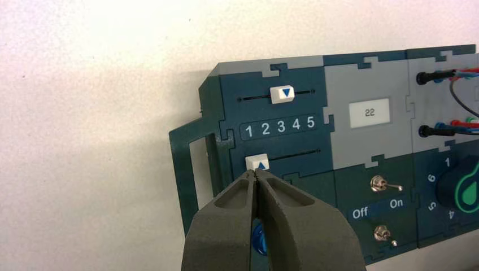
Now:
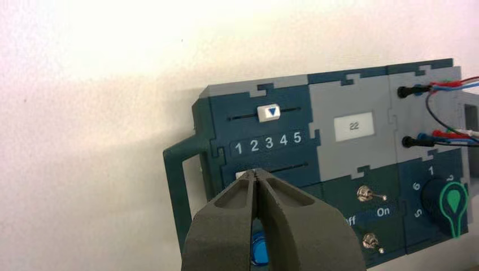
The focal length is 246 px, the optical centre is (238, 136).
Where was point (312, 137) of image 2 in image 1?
[326, 122]
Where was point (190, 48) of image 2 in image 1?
[198, 28]
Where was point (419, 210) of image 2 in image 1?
[433, 203]
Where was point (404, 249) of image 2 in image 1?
[415, 243]
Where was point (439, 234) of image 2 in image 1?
[452, 228]
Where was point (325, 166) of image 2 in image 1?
[338, 154]
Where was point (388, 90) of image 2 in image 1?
[407, 76]
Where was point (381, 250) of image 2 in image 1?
[394, 243]
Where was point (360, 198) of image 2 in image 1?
[373, 188]
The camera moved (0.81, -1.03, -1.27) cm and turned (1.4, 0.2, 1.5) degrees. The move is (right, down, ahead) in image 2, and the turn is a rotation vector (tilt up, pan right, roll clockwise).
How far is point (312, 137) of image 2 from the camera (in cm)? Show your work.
Match in image 1: (326, 122)
Lens distortion: small
Corrected for the turn = (326, 122) rotated by (-1.4, -0.2, -1.5) degrees = (325, 126)
Disparity in x = 325 - 312 = 13 px
Pixels from centre = 325 - 238 = 87 px
Depth = (focal length · move right - pixels from centre · move ahead) / disparity = (246 · 0.81 - 87 · (-1.27)) / 13 = (199.26 - (-110.49)) / 13 = 309.75 / 13 = 23.8 cm
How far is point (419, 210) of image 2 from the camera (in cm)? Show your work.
Match in image 1: (433, 203)
Lens distortion: small
Corrected for the turn = (433, 203) rotated by (-1.4, -0.2, -1.5) degrees = (435, 204)
Disparity in x = 435 - 419 = 16 px
Pixels from centre = 435 - 238 = 197 px
Depth = (focal length · move right - pixels from centre · move ahead) / disparity = (246 · 0.81 - 197 · (-1.27)) / 16 = (199.26 - (-250.19)) / 16 = 449.45 / 16 = 28.1 cm
